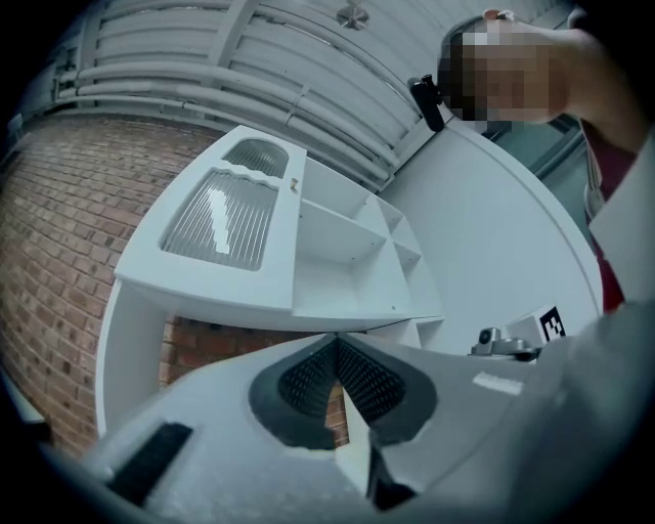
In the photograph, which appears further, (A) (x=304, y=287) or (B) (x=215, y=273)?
(A) (x=304, y=287)

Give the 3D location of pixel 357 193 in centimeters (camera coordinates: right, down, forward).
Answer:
(14.3, -34.6, 76.7)

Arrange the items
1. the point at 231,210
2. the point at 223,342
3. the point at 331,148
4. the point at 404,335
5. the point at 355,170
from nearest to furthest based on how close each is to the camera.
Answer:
the point at 231,210 → the point at 223,342 → the point at 404,335 → the point at 331,148 → the point at 355,170

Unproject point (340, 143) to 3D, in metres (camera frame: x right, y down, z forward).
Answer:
(0.076, -0.897, 1.026)

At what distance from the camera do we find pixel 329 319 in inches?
12.48

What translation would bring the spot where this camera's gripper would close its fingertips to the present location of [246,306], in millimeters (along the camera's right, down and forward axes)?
(-137, 18, 104)

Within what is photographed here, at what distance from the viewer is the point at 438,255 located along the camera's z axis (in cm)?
98.0

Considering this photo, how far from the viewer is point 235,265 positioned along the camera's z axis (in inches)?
9.20

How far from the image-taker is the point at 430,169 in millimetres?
1132

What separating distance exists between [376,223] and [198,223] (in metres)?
0.665

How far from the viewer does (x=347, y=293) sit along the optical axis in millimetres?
668

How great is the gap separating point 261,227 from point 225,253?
91 millimetres

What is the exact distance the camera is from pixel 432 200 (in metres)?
1.089

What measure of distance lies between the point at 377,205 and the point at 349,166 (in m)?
0.737

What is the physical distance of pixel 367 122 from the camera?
1.162 m

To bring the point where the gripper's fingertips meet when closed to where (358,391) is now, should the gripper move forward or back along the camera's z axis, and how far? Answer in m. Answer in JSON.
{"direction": "back", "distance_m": 0.030}

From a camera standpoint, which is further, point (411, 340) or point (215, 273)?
point (411, 340)

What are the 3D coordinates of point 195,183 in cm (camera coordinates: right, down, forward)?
(-28.6, -16.3, 24.7)

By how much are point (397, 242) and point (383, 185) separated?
3.304ft

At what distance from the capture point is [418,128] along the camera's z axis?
3.670 feet

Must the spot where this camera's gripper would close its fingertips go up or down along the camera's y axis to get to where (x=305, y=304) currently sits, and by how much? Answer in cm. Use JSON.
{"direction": "down", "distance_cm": 10.7}

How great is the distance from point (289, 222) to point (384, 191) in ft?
5.234

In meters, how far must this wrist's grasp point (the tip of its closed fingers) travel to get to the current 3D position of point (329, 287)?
0.524

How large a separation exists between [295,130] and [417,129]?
1172 millimetres

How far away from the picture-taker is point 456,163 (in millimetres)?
914

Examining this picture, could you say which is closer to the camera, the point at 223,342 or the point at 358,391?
the point at 358,391

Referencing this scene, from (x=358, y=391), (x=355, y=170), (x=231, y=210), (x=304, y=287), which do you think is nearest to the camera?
(x=358, y=391)
